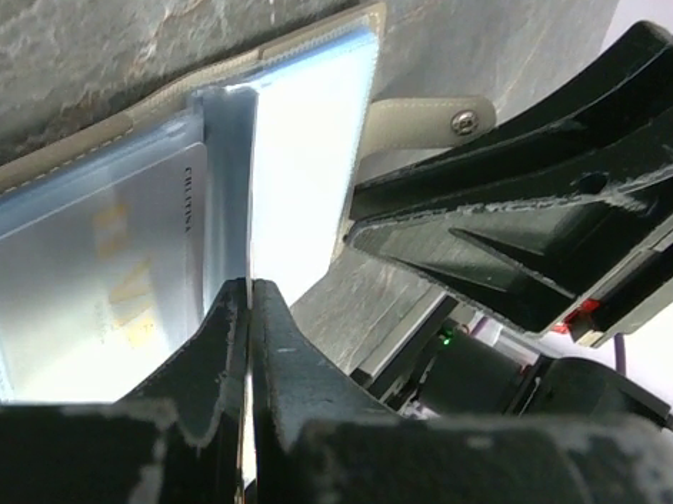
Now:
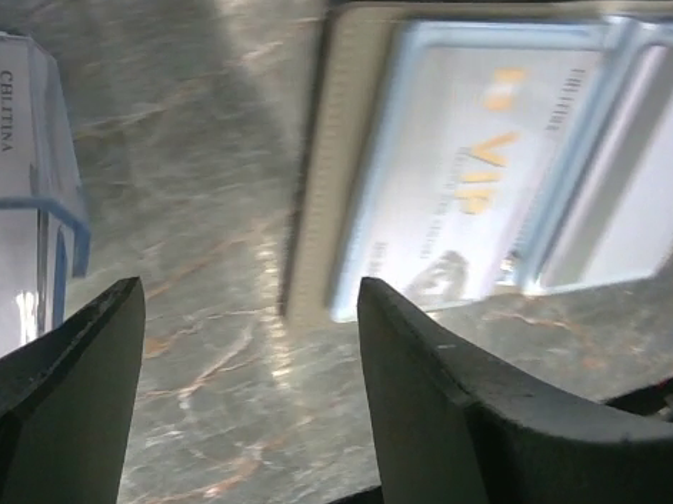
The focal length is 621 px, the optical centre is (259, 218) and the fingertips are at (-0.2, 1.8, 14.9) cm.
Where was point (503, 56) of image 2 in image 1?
[91, 202]
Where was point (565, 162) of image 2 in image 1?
[214, 245]
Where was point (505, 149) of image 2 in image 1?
[145, 275]
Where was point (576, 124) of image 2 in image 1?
[211, 209]
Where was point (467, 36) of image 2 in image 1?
[29, 207]
